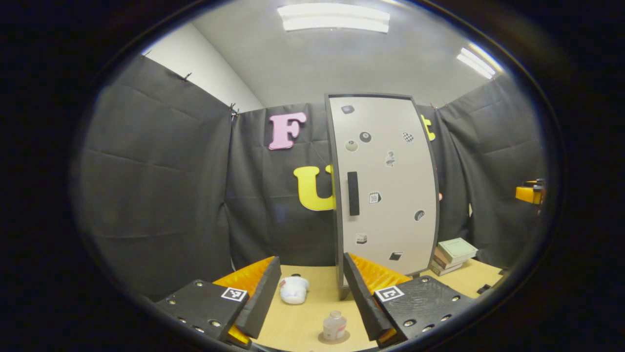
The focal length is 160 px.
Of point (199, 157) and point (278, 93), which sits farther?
point (278, 93)

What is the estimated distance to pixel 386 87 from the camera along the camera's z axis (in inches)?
84.55

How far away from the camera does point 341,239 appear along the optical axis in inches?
19.08

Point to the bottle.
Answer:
[335, 326]

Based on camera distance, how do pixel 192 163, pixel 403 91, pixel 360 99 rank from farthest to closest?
pixel 403 91 → pixel 192 163 → pixel 360 99

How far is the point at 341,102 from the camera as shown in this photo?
58.0 cm

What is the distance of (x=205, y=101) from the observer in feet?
2.884

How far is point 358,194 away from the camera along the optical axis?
0.497 meters

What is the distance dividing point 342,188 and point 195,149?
0.953m

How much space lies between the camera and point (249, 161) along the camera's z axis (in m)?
1.123

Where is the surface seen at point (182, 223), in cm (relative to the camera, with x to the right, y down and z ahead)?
(-72.1, 28.8, 61.9)

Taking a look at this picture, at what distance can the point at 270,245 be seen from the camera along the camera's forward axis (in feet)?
3.263

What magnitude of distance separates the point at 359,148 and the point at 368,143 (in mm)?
42

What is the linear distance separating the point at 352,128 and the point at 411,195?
0.351 m

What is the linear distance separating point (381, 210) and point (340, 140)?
12.34 inches

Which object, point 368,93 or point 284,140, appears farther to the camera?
point 284,140

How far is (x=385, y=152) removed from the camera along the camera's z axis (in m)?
0.506

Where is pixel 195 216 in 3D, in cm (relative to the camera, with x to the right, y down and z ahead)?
(-70.3, 26.9, 73.4)
